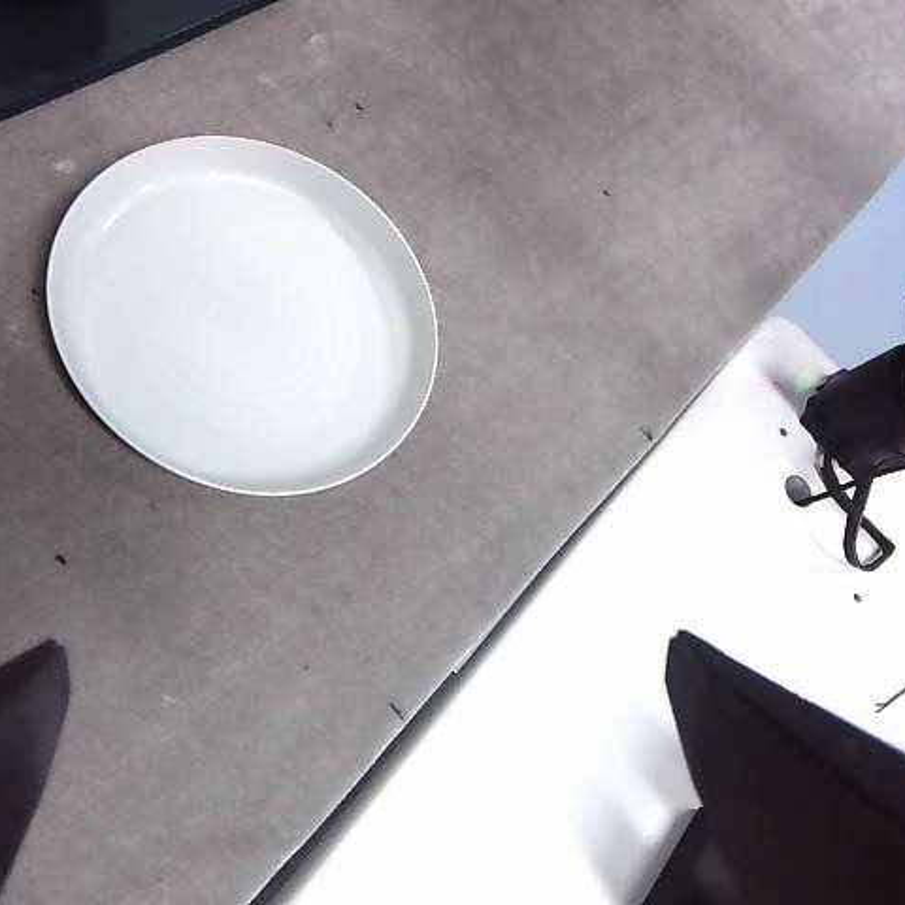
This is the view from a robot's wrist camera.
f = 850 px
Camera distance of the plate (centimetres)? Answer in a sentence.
The camera sees the plate at a depth of 41.6 cm.
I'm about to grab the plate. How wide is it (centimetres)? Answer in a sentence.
The width of the plate is 18.8 cm.
